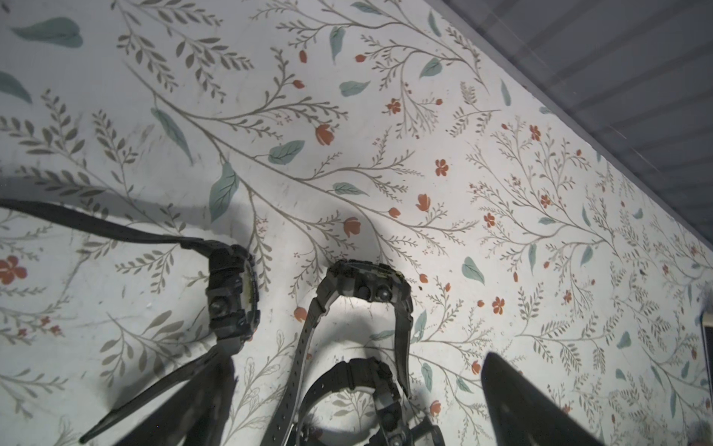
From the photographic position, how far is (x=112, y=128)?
0.526ft

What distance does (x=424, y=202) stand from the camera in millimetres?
237

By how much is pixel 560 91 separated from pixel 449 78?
0.188m

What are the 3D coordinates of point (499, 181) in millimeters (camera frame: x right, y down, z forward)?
(153, -42, 273)

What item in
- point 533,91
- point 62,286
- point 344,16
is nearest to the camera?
point 62,286

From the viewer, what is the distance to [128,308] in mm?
156

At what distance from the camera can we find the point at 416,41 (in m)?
0.251

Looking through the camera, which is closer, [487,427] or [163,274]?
[163,274]

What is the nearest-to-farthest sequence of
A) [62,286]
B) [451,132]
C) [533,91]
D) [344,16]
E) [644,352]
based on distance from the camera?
[62,286]
[344,16]
[451,132]
[533,91]
[644,352]

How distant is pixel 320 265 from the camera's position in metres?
0.199

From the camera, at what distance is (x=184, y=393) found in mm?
73

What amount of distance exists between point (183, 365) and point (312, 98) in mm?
198

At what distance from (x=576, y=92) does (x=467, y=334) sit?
1.061 feet

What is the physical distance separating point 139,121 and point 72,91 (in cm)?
3.7

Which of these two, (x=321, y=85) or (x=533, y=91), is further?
(x=533, y=91)

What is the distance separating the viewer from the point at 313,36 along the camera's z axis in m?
0.213

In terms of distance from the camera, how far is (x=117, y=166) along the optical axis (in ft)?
0.523

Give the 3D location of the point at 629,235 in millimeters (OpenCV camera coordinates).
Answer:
(372, 16, 349)

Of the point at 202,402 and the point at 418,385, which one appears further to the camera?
the point at 418,385

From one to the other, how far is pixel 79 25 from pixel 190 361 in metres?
0.212

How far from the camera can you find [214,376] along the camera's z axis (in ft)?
0.273

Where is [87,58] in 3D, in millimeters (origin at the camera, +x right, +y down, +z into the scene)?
(-171, -98, 159)

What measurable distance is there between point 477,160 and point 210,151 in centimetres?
24.5
